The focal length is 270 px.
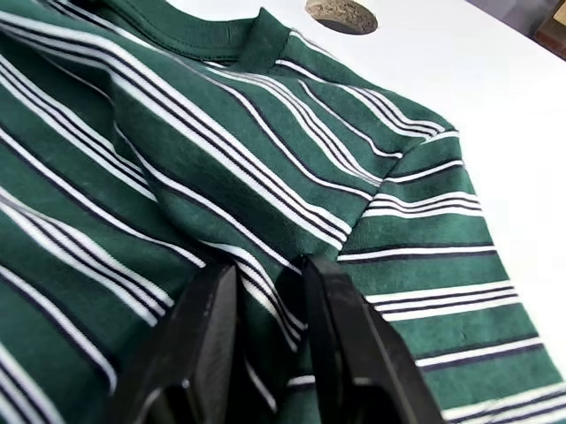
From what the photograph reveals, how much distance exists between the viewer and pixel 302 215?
0.103 meters

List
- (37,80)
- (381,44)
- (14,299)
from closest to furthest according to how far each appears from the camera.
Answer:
1. (14,299)
2. (37,80)
3. (381,44)

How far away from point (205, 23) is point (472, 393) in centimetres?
20.8

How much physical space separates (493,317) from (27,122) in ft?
0.640

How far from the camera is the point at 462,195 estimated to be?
12.2cm

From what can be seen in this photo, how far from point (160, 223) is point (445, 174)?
127mm

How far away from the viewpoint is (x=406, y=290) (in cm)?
10.1

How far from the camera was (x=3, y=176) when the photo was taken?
0.308 feet

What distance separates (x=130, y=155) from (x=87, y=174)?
0.017 m

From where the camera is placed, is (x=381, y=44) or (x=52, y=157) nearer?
(x=52, y=157)

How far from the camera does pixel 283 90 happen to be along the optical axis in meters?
0.129

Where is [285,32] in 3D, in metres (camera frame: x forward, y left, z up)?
(0.147, 0.000, 0.107)

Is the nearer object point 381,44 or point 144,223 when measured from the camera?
point 144,223

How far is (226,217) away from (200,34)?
117 millimetres

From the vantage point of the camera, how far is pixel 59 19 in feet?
0.317

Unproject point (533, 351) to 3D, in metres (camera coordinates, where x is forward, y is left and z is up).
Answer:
(0.097, -0.092, -0.046)

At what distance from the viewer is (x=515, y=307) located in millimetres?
106

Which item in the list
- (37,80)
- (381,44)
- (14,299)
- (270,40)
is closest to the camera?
(14,299)

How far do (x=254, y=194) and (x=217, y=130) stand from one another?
0.087 feet

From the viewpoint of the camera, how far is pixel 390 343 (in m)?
0.061

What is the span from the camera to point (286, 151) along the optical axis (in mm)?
111

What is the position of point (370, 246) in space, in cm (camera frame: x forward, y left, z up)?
(10.8, -3.4, -0.8)
